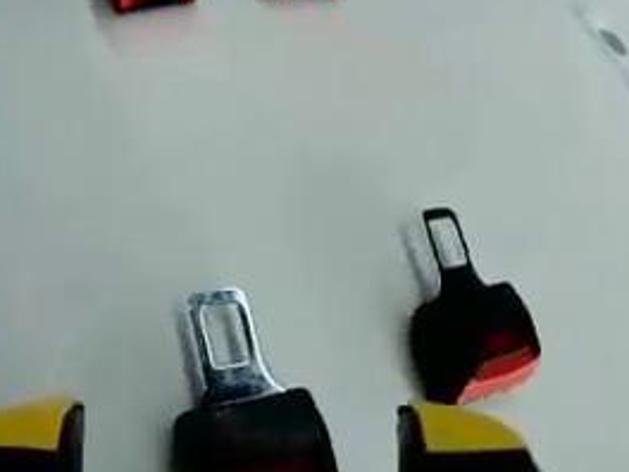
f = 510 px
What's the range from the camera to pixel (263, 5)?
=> 27.2 cm.
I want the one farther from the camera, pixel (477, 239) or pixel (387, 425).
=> Pixel (477, 239).
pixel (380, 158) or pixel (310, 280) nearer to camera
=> Pixel (310, 280).
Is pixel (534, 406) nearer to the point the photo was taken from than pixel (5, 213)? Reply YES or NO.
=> NO.
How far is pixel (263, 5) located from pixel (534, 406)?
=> 26.1 cm.
